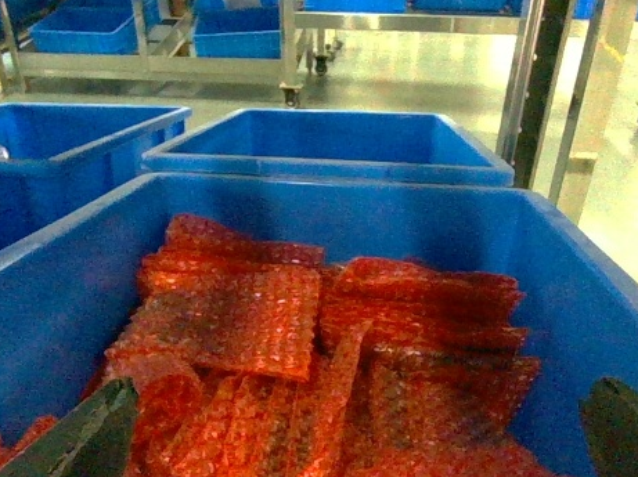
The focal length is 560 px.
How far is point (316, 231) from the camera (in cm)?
50.0
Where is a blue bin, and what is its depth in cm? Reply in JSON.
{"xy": [258, 143], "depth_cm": 90.9}
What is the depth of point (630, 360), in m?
0.270
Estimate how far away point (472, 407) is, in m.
0.374
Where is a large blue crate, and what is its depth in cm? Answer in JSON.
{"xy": [61, 163], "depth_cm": 54.6}
